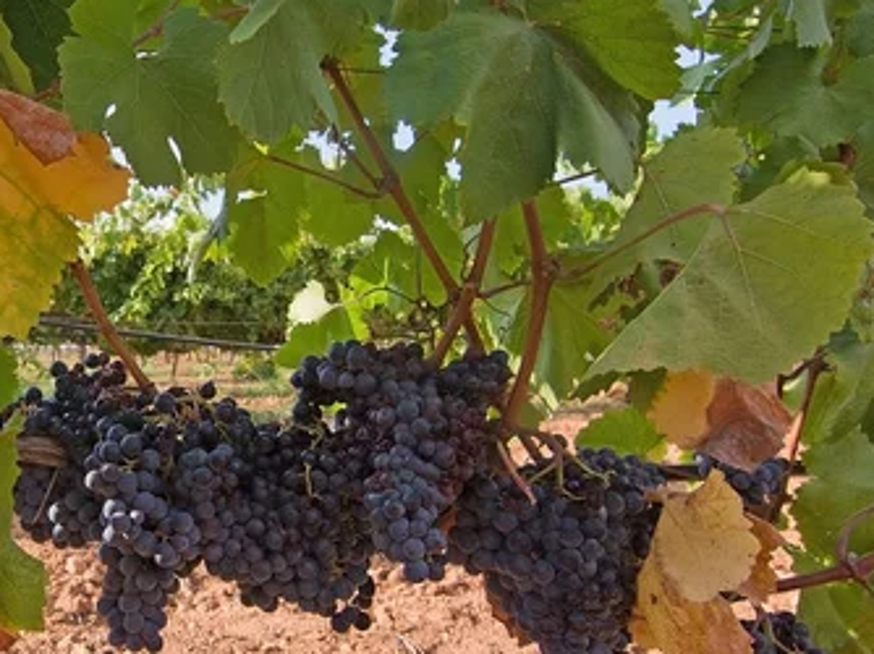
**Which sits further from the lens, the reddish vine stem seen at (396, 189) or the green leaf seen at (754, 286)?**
It would be the reddish vine stem.

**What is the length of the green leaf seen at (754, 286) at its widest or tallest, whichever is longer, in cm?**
Best guess, 19.3 cm.

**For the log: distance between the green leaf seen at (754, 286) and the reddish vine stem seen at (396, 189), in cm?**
Roughly 33.8 cm.

